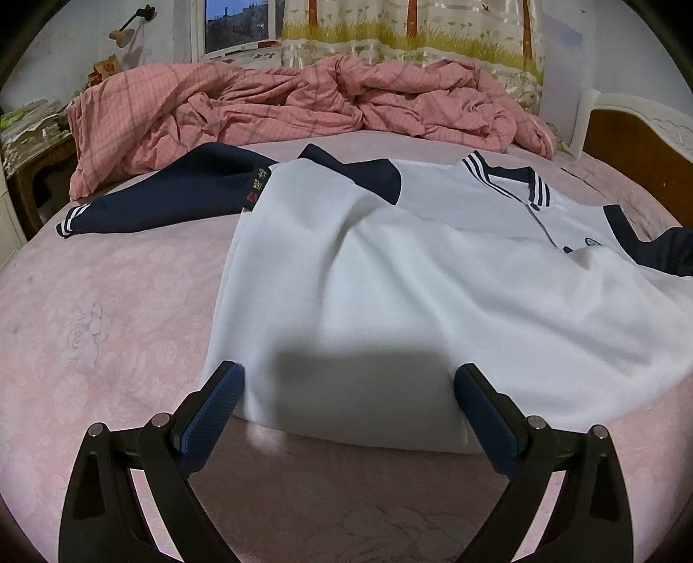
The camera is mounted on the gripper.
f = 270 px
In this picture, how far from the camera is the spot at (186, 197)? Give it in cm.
28.9 centimeters
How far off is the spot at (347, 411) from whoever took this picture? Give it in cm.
10.4 centimeters
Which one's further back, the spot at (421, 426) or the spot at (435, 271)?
the spot at (435, 271)
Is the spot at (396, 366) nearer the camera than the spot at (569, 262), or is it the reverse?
the spot at (396, 366)
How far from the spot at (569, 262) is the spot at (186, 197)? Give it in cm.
42.2 centimeters
